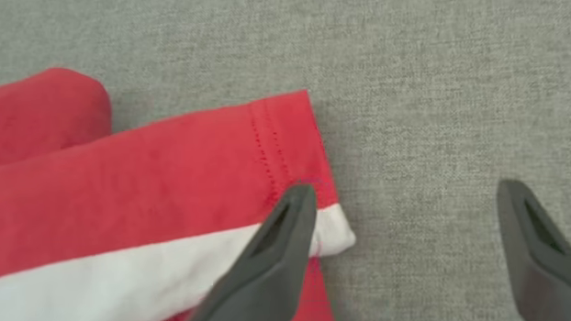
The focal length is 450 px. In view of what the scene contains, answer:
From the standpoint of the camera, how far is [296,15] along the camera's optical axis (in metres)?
0.18

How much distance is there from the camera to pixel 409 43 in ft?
0.52

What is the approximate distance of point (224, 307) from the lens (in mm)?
77

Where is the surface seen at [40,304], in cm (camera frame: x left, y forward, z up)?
(5.6, 11.9, -3.4)

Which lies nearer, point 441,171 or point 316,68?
point 441,171

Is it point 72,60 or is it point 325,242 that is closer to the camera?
point 325,242

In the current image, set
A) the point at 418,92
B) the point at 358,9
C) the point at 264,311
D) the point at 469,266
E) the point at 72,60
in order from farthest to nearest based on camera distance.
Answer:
the point at 72,60 > the point at 358,9 > the point at 418,92 > the point at 469,266 > the point at 264,311

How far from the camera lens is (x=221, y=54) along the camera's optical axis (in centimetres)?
18.9

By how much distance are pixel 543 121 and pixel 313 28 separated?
0.09 metres

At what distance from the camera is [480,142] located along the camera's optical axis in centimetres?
13.6

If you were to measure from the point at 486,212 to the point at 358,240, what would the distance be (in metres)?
0.04

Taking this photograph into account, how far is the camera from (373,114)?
15.4cm

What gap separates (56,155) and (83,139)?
2.9 centimetres

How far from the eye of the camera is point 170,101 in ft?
0.62

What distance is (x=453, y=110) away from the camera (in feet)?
0.47

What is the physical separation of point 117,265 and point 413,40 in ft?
0.38

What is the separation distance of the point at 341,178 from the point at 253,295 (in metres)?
0.08

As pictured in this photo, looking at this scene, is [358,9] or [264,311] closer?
[264,311]

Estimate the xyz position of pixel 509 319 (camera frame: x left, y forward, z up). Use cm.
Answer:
(-6.2, 11.7, -4.5)

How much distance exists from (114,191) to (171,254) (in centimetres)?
2.4

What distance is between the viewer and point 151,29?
0.689 ft

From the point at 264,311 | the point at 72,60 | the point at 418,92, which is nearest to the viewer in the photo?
the point at 264,311

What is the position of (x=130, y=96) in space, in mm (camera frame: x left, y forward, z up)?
(61, 199, 26)
